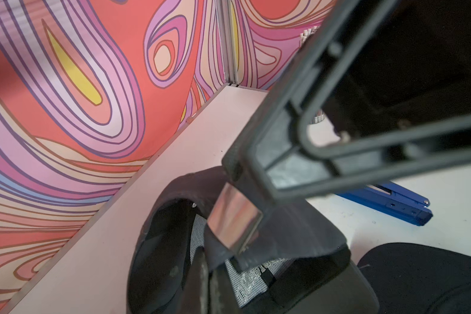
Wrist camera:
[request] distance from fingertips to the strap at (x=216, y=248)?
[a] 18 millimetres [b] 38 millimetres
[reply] a
